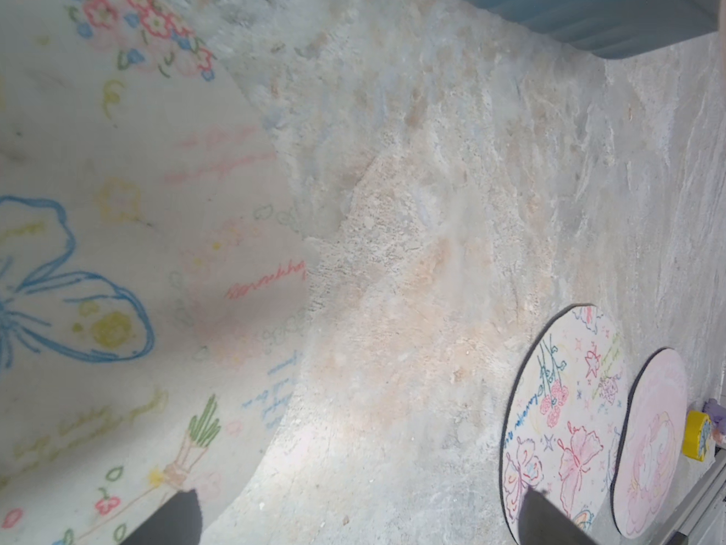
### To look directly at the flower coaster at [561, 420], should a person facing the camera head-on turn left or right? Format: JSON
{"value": "left"}

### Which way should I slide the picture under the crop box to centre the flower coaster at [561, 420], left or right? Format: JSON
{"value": "left"}

